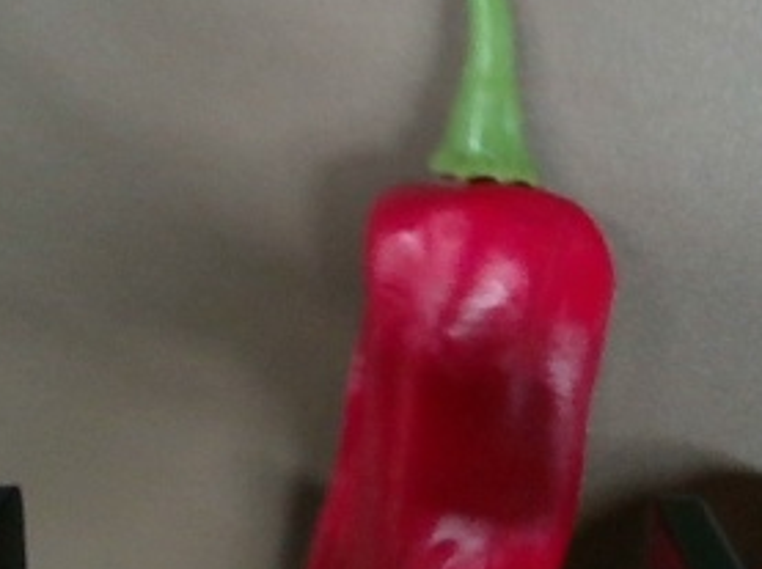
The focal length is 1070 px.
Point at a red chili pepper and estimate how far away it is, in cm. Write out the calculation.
Position in the image: (491, 279)
Endpoints: (358, 348), (593, 377)
Apparent size = sqrt((593 - 358)^2 + (377 - 348)^2) = 237 px
Real size ≈ 3.6 cm
Depth = focal length * real size / apparent size = 1070 * 3.6 / 237 = 16.3 cm
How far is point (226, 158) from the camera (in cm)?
18.5
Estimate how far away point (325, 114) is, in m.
0.183
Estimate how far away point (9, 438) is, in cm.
19.7
